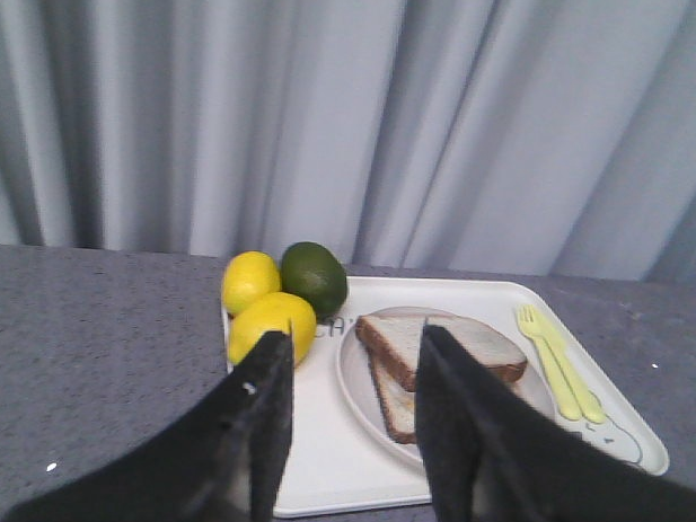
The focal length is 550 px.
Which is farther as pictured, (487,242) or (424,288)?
(487,242)

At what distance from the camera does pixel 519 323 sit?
0.618 meters

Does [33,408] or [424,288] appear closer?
[33,408]

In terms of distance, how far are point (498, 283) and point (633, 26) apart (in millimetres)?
315

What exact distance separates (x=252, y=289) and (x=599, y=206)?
1.657ft

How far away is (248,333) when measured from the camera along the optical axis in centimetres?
45.4

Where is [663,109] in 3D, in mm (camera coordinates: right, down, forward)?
(389, -186, 674)

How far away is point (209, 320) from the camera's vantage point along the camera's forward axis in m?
0.530

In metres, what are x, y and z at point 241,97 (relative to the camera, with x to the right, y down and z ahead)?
(-0.104, -0.160, 0.536)

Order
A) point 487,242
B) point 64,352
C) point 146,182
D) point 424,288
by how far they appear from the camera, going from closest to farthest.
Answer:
point 64,352 < point 146,182 < point 424,288 < point 487,242

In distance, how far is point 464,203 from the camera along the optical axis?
0.686 meters

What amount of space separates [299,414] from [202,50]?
33.4cm

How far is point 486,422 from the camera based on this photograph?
7.9cm

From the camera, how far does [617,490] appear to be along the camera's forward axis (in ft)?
0.203

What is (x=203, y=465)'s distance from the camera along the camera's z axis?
0.221 ft

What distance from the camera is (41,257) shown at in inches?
21.88

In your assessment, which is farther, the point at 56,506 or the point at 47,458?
the point at 47,458

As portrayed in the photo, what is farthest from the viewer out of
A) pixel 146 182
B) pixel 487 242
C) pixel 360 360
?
pixel 487 242

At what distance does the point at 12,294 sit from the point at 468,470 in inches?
20.86

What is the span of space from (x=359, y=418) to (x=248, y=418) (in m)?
0.392

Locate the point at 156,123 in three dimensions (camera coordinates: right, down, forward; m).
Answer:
(-0.191, -0.137, 0.550)

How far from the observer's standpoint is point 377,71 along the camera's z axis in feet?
1.712

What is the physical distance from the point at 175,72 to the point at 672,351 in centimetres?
62.7
